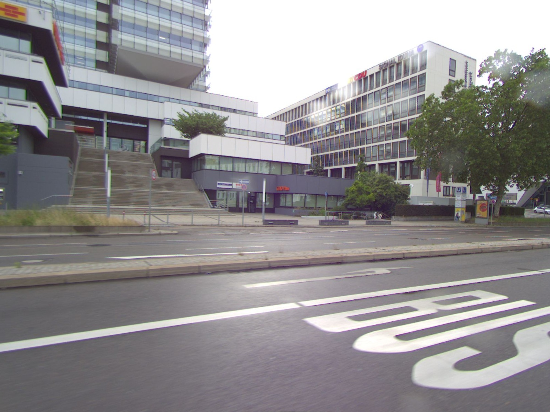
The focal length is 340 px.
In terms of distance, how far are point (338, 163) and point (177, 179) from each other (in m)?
38.2

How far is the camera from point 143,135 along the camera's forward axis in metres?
63.1

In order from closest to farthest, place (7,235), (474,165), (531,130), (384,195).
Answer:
(7,235) → (531,130) → (474,165) → (384,195)

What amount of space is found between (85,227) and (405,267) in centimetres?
1521

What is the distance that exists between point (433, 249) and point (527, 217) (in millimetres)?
33817

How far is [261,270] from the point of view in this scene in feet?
26.7

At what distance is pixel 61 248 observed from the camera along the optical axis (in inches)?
468

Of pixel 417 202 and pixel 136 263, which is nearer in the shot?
pixel 136 263

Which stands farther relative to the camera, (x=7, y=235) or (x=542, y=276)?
(x=7, y=235)

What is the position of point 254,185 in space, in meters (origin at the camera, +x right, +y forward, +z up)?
(-2.67, 46.06, 2.67)

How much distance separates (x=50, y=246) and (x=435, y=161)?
37115 millimetres

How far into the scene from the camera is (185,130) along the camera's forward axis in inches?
2142

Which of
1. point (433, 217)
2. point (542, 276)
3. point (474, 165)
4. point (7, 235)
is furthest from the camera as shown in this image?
point (433, 217)

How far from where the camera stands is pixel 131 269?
7.19 metres

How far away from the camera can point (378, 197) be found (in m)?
45.5

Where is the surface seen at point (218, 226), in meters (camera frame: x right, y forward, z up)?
(-3.69, 22.47, -1.28)

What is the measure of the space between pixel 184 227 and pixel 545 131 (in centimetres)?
4180

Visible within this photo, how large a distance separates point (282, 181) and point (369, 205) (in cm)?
1519

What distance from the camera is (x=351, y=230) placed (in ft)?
72.1

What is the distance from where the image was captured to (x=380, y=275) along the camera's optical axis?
25.2ft

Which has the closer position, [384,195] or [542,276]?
[542,276]

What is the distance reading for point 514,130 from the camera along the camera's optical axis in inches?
1260

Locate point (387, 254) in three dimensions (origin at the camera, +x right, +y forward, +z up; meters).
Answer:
(3.43, 10.16, -1.44)
